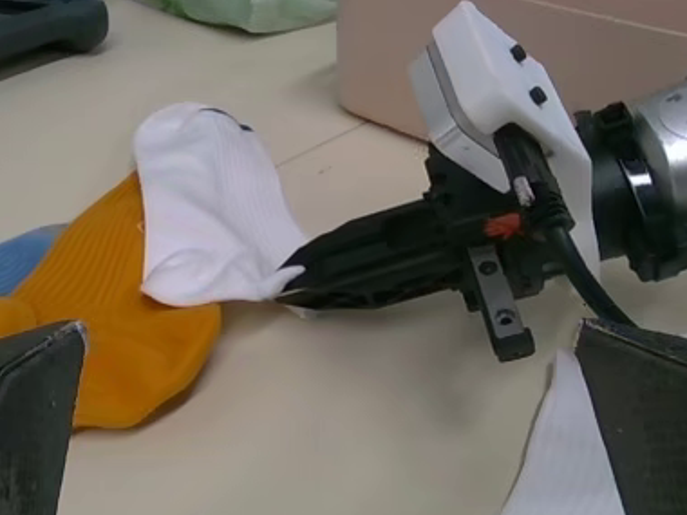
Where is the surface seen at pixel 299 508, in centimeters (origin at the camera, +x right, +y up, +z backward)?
(-1.4, -7.9, -22.2)

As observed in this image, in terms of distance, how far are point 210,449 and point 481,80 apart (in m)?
0.146

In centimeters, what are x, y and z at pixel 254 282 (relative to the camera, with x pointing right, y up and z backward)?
(-3.8, -1.1, -29.6)

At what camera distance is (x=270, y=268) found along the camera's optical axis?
12.58 inches

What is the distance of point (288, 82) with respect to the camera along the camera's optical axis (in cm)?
53.3

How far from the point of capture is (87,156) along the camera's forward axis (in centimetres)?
41.2

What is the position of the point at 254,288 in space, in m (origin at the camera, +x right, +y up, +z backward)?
(-0.037, -0.013, -0.291)

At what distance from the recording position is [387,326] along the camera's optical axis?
11.71 inches

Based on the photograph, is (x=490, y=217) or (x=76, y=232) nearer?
(x=490, y=217)

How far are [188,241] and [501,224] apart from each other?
0.141 metres

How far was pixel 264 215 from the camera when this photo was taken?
36.2 cm

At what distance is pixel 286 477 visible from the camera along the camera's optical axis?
9.10 inches

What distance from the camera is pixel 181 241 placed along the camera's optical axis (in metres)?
0.311

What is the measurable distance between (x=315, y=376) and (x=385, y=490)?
56 mm

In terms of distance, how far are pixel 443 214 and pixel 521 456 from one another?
86mm

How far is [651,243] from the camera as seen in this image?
0.824ft

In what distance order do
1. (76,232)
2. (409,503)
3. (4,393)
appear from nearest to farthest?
1. (4,393)
2. (409,503)
3. (76,232)

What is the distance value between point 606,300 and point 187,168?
0.230 metres

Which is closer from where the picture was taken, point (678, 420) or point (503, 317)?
point (678, 420)

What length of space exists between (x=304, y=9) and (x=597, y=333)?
0.564 metres

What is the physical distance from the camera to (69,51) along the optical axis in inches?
22.03

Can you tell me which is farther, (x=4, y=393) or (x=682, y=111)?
(x=682, y=111)

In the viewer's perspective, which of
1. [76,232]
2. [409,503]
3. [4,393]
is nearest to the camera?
[4,393]
